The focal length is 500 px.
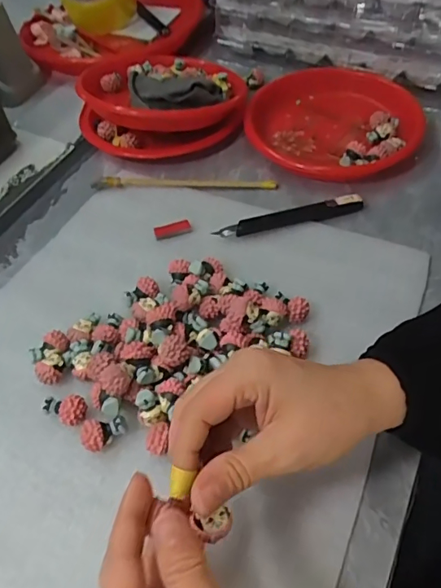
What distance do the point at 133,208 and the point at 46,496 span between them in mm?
259

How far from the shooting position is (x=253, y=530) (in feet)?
1.00

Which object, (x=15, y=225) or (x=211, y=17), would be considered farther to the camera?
(x=211, y=17)

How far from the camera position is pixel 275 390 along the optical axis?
9.74 inches

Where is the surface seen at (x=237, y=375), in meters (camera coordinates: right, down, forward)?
(0.008, 0.040, 0.248)

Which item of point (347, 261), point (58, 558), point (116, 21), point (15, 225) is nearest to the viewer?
point (58, 558)

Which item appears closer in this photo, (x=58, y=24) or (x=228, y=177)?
(x=228, y=177)

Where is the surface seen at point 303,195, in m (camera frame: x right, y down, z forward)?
(0.081, -0.097, 0.483)

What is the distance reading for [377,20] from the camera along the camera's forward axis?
0.54 m

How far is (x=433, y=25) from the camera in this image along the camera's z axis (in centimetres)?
51.8

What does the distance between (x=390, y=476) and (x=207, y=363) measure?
0.451ft

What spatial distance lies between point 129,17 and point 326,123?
0.35 m

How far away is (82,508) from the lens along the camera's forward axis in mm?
319

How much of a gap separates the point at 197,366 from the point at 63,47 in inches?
21.05

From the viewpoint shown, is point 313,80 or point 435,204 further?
point 313,80

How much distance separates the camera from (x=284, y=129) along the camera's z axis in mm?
544

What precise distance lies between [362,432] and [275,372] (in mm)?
54

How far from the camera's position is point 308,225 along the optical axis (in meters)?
0.45

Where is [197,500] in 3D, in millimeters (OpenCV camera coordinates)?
(-11, 94, 231)

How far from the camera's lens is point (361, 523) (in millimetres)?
305

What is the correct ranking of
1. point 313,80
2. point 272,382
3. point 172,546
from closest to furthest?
point 172,546
point 272,382
point 313,80

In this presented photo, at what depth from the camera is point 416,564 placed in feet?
1.42

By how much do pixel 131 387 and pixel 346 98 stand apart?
42.3 centimetres
